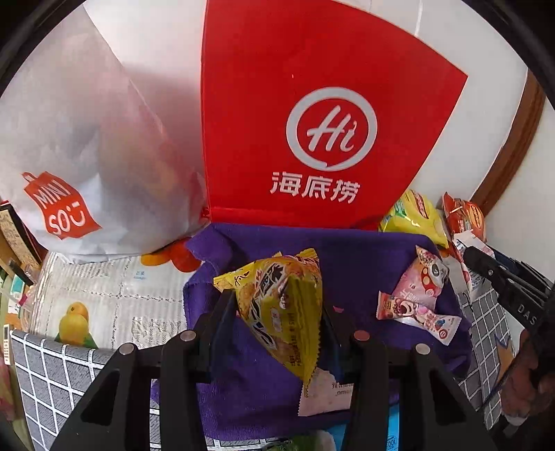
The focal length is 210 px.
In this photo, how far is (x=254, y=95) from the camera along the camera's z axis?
0.440 feet

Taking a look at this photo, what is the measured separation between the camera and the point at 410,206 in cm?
30.3

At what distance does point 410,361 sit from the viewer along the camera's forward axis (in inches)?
2.42

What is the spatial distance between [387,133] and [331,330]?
0.582ft

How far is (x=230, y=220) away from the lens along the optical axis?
0.24 metres

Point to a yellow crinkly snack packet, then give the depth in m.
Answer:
(281, 305), 0.090 m

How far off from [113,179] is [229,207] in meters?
0.13

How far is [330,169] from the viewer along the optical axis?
196 mm

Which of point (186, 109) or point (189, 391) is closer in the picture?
point (189, 391)

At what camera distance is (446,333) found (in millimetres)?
182

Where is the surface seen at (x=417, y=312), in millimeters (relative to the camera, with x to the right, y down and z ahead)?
(172, 86, 203)

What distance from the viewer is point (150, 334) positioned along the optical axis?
0.582 ft

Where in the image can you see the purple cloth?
(364, 250)

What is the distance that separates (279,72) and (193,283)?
0.19 m

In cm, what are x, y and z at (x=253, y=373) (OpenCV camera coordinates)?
(-1.8, 12.1, 16.8)

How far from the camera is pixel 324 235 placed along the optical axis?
0.25 metres

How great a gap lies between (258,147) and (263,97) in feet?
0.15

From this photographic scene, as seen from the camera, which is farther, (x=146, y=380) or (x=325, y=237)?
(x=325, y=237)

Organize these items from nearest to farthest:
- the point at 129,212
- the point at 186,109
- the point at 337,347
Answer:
the point at 337,347
the point at 129,212
the point at 186,109
